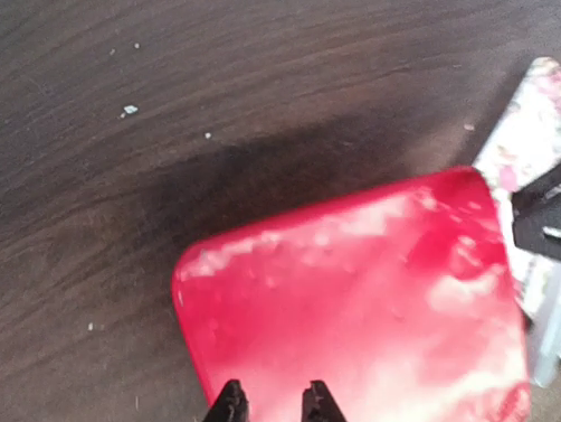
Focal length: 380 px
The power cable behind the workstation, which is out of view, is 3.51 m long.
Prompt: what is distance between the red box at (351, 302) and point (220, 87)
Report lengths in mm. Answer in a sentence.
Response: The Euclidean distance from the red box at (351, 302) to point (220, 87) measures 158 mm.

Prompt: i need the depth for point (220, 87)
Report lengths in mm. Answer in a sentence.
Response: In camera coordinates, point (220, 87) has a depth of 238 mm.

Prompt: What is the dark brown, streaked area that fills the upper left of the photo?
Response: A wood-grained surface.

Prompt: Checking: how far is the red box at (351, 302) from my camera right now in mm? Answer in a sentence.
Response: The red box at (351, 302) has a depth from the camera of 174 mm.

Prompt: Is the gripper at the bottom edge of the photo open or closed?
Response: It is open.

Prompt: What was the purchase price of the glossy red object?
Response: The photo cannot show this.

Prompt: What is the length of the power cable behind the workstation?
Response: 3.51 m.

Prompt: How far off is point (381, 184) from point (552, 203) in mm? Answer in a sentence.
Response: The distance separating point (552, 203) and point (381, 184) is roughly 125 mm.

